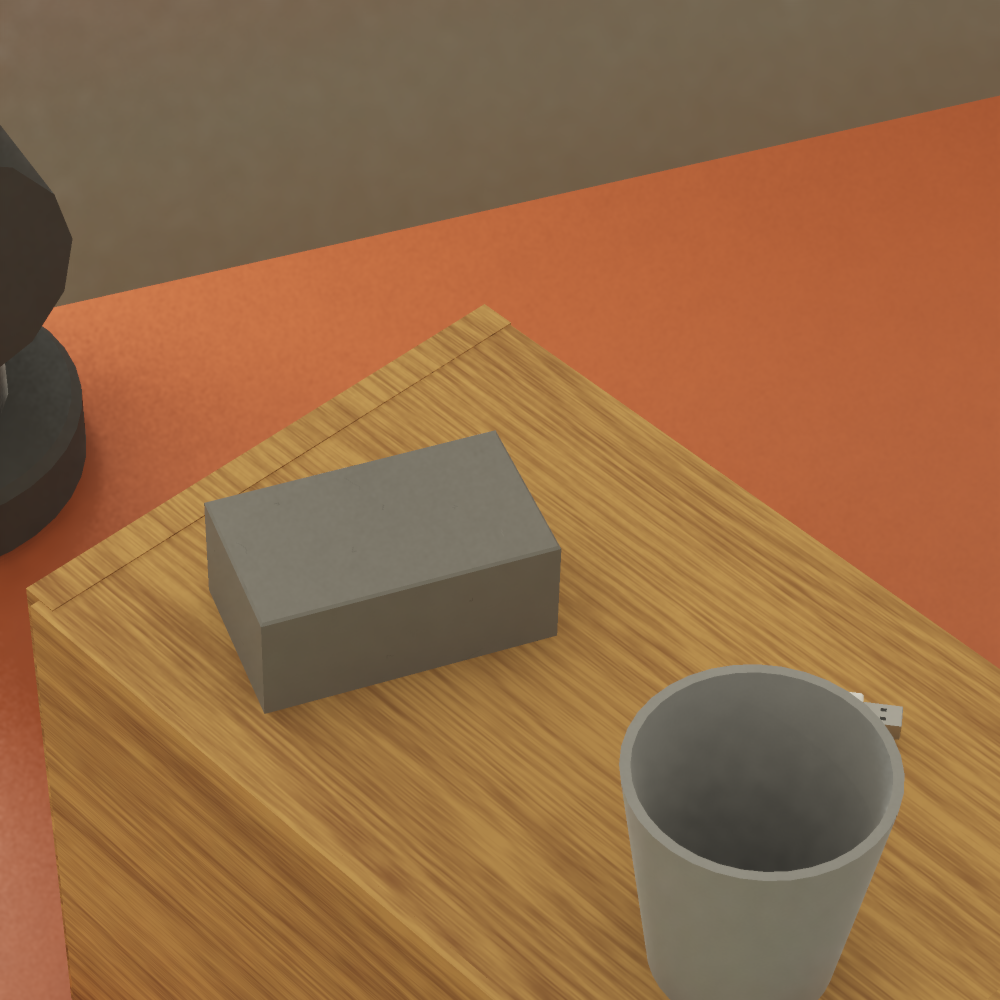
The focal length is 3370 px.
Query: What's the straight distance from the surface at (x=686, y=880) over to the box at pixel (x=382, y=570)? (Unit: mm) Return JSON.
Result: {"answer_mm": 164}
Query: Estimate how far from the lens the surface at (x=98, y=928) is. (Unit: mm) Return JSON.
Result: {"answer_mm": 1127}
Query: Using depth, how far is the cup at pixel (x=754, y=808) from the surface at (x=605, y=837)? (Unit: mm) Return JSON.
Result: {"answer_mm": 52}
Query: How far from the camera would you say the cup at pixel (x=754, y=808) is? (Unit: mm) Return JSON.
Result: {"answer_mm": 946}
